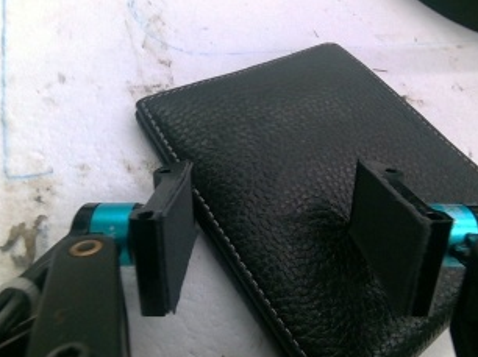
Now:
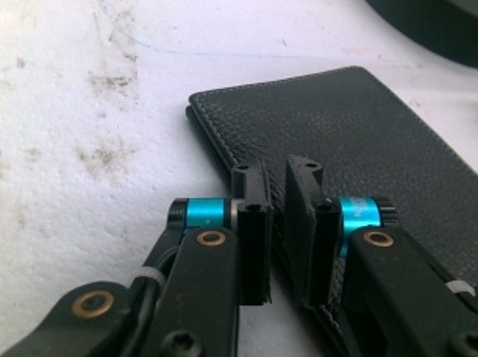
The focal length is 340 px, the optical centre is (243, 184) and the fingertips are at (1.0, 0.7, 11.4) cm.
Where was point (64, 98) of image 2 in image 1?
[106, 111]
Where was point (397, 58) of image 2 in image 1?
[435, 40]
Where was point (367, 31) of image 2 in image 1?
[401, 14]
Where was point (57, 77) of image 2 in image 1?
[96, 89]
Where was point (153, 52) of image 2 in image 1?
[187, 55]
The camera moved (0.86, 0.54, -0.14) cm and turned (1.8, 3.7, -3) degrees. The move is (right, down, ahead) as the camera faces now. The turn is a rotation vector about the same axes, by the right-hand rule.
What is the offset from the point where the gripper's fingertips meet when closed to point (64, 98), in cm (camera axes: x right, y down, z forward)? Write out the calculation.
Same point in image 1: (106, 111)
Lens distortion: small
Corrected for the turn = (106, 111) rotated by (-1.8, -3.7, 3) degrees = (85, 112)
Disparity in x = 85 - 64 = 21 px
Pixels from centre = 85 - 243 = -158 px
Depth = (focal length · move right - pixels from centre · move ahead) / disparity = (340 · 0.86 - (-158) · (-0.14)) / 21 = (292.4 - 22.12) / 21 = 270.28 / 21 = 12.9 cm
Right of the camera = (x - centre x) · depth / focal length = (64 - 243) · 12.9 / 340 = -6.8 cm
Down from the camera = (y - centre y) · depth / focal length = (98 - 184) · 12.9 / 340 = -3.3 cm
Offset = (right, down, depth) - fingertips = (-6.8, -3.3, 12.9) - (1.0, 0.7, 11.4) = (-7.8, -4.0, 1.5) cm
Between the fingers? no
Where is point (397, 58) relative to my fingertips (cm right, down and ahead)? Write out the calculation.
Same point in image 1: (435, 40)
Lens distortion: small
Corrected for the turn = (435, 40) rotated by (-1.8, -3.7, 3) degrees = (412, 66)
Disparity in x = 412 - 397 = 15 px
Pixels from centre = 412 - 243 = 169 px
Depth = (focal length · move right - pixels from centre · move ahead) / disparity = (340 · 0.86 - 169 · (-0.14)) / 15 = (292.4 - (-23.66)) / 15 = 316.06 / 15 = 21.1 cm
Right of the camera = (x - centre x) · depth / focal length = (397 - 243) · 21.1 / 340 = 9.6 cm
Down from the camera = (y - centre y) · depth / focal length = (58 - 184) · 21.1 / 340 = -7.8 cm
Offset = (right, down, depth) - fingertips = (9.6, -7.8, 21.1) - (1.0, 0.7, 11.4) = (8.6, -8.5, 9.7) cm
Between the fingers? no
